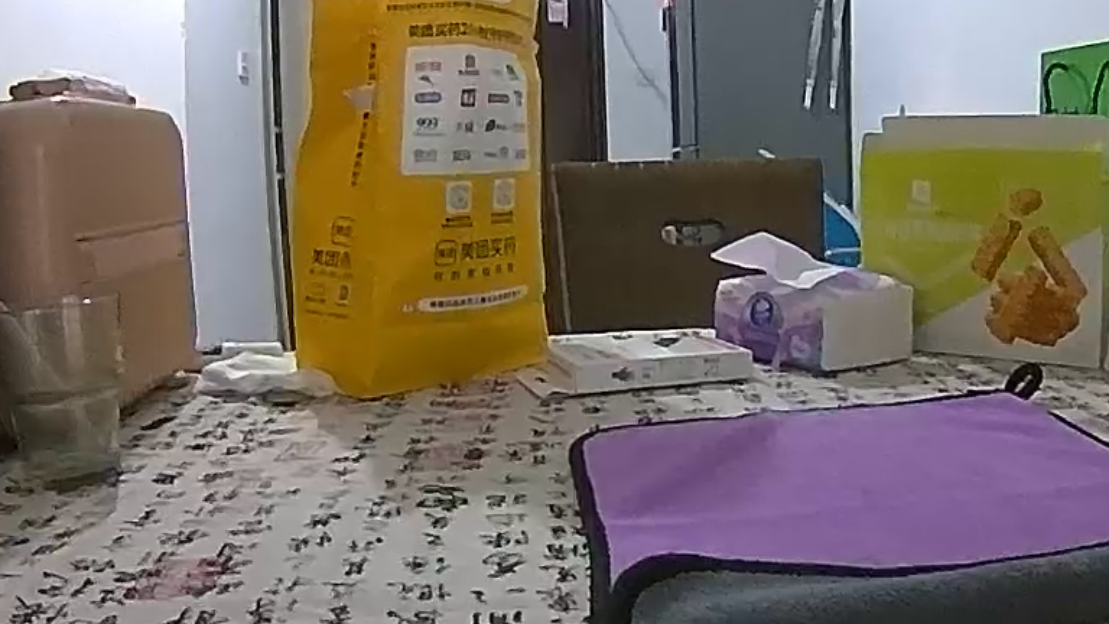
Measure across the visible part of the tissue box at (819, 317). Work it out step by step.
True size ≈ 16.2 cm
Opposite edges: (720, 282), (910, 350)
Size in pixels = √((910 - 720)² + (350 - 282)²) = 202 px
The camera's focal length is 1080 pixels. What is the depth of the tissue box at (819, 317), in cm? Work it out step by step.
Depth = focal length × true size / size in pixels = 1080 × 16.2 / 202 = 86.6 cm
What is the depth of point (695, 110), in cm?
335.7
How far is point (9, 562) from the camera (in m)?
0.436
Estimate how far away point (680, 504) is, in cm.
48.7
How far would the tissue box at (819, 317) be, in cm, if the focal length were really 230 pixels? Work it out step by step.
Depth = focal length × true size / size in pixels = 230 × 16.2 / 202 = 18.4 cm
